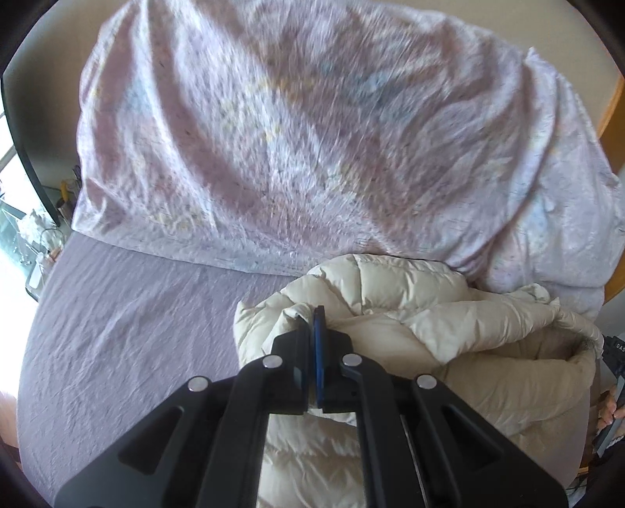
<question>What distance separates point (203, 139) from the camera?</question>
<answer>Approximately 17.4cm</answer>
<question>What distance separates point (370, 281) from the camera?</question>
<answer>Approximately 21.3cm</answer>
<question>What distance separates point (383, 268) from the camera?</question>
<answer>Approximately 22.1cm</answer>
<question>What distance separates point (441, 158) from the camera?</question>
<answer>Approximately 17.9cm</answer>
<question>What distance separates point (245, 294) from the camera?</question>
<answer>Approximately 22.6cm</answer>
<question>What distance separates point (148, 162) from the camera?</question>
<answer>Approximately 18.7cm</answer>
